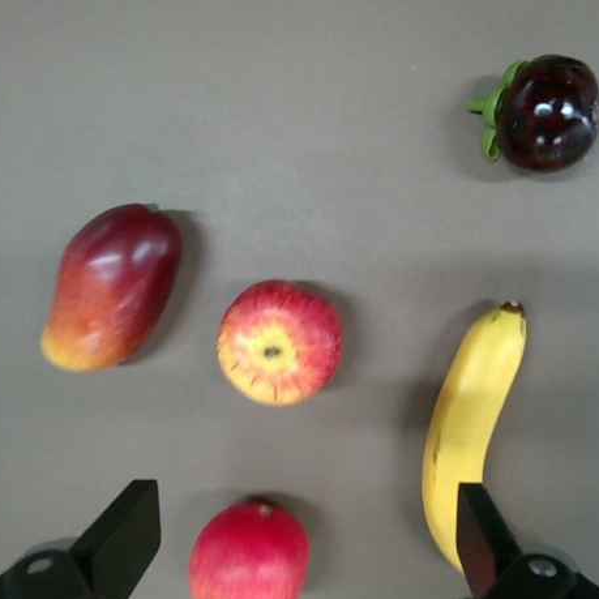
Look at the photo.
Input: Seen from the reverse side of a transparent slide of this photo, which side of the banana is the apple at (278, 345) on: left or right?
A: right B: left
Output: A
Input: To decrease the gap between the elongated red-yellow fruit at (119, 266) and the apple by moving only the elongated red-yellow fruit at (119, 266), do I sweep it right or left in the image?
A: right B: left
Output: A
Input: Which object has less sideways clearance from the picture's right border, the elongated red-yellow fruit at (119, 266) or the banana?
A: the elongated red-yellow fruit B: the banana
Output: B
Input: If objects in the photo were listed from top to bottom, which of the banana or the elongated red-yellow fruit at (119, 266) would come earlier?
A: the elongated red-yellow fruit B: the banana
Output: A
